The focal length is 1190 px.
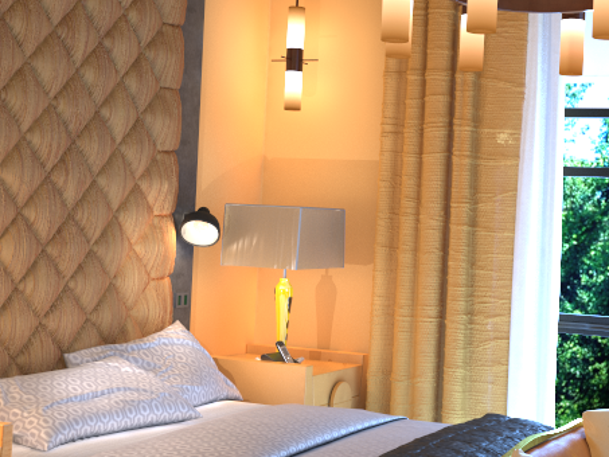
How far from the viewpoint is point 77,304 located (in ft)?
16.7

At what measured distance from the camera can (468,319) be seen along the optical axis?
5.79m

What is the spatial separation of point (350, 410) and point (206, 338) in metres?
1.35

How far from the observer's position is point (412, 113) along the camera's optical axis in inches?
231

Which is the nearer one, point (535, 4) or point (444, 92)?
point (535, 4)

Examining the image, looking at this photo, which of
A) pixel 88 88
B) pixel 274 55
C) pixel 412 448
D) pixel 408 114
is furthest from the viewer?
pixel 274 55

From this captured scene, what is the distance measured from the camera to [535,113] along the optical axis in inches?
221

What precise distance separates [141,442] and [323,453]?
2.07 feet

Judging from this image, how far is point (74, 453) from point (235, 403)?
49.9 inches

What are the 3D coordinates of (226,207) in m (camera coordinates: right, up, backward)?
(-0.37, 0.10, -5.82)

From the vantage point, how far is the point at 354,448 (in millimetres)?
4315

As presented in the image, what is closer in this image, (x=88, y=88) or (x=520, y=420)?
(x=520, y=420)

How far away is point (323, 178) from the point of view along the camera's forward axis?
634cm

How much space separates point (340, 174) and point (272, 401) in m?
1.31

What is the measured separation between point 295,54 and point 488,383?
6.38 feet

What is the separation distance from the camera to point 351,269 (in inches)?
246

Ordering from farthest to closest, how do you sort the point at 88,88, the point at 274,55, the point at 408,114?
1. the point at 274,55
2. the point at 408,114
3. the point at 88,88

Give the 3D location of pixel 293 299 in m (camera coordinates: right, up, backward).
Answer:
(-0.05, -0.38, -6.42)

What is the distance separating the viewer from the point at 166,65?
18.2 ft

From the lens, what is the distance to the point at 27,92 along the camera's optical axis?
4.75 metres

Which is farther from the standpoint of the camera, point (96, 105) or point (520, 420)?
point (96, 105)

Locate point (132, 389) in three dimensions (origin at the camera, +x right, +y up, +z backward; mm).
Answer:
(-661, -623, -4746)

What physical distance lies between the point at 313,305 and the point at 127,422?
1932 mm
